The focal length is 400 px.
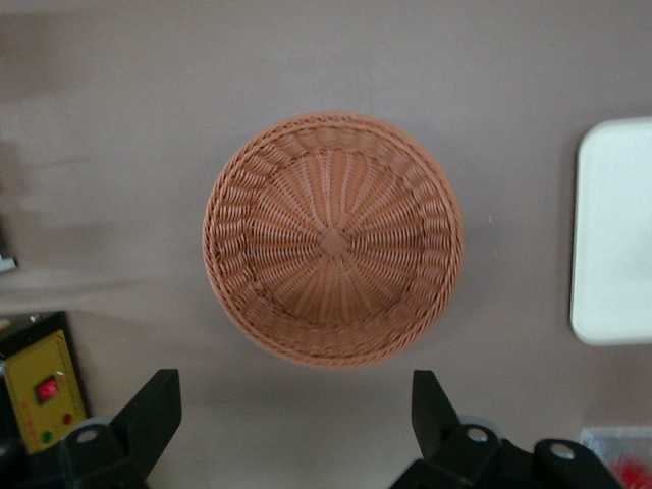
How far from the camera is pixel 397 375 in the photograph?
1.747 ft

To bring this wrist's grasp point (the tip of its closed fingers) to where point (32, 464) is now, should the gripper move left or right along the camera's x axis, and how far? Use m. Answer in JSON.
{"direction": "left", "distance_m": 0.064}

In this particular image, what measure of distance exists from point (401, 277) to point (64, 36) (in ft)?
1.630

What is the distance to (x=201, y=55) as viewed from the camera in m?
0.463

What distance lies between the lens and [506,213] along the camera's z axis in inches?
18.83

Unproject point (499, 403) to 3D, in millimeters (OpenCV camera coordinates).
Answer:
(231, 209, 532)

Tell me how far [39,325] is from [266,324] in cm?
29.2

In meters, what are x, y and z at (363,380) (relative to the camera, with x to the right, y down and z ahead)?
(0.047, 0.178, 0.538)

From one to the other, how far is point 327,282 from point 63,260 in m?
0.357

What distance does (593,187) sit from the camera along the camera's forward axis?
0.463 metres

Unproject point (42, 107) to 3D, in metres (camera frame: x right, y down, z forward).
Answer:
(-0.355, -0.176, 0.487)

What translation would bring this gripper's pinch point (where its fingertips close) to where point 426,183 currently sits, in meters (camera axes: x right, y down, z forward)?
(0.120, -0.125, 0.272)

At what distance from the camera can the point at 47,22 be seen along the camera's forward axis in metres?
0.466

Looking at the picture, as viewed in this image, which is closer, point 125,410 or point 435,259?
point 125,410

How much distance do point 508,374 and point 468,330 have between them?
8.4cm

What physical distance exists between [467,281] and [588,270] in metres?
0.146

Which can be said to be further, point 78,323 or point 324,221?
point 78,323

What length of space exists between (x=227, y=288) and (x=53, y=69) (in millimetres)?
340

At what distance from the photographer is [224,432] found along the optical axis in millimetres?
568

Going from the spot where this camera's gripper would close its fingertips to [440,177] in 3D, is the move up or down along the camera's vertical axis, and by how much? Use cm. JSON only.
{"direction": "up", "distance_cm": 12.9}

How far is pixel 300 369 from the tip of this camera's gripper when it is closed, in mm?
393

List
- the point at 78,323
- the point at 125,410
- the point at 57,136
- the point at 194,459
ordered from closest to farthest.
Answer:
the point at 125,410
the point at 57,136
the point at 78,323
the point at 194,459

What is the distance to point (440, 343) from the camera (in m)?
0.519

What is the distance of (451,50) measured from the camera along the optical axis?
1.457 feet

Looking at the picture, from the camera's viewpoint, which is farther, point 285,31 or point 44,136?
point 44,136

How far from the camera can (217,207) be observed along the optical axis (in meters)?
0.445

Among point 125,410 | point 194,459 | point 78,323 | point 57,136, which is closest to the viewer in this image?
point 125,410
